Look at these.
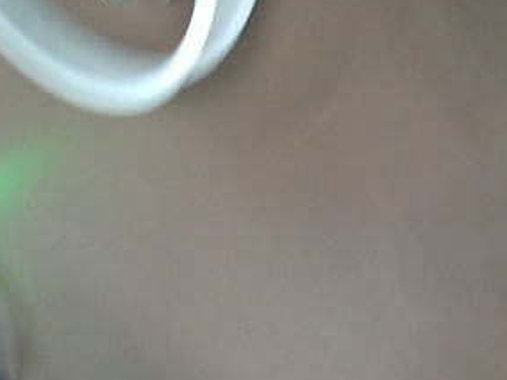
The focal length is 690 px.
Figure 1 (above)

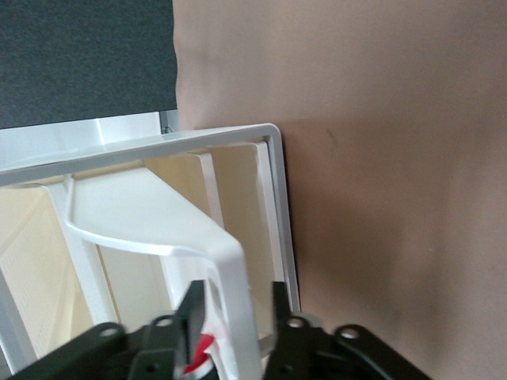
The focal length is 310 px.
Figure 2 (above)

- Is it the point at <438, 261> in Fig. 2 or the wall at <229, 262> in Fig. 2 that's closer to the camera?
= wall at <229, 262> in Fig. 2
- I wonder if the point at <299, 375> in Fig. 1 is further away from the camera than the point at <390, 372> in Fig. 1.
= yes
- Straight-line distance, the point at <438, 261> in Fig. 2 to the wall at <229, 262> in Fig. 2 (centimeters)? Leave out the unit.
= 14.3
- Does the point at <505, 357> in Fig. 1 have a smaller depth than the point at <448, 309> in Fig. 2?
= no
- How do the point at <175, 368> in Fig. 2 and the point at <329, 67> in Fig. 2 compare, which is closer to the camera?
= point at <175, 368> in Fig. 2
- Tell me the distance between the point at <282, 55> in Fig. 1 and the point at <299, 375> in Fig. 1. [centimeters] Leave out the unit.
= 18.2
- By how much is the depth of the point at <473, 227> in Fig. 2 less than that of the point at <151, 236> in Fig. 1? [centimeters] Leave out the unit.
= 19.0
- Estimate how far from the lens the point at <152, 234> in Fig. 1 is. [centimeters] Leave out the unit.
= 36.9
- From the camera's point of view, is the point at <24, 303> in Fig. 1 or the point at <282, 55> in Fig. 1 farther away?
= point at <24, 303> in Fig. 1
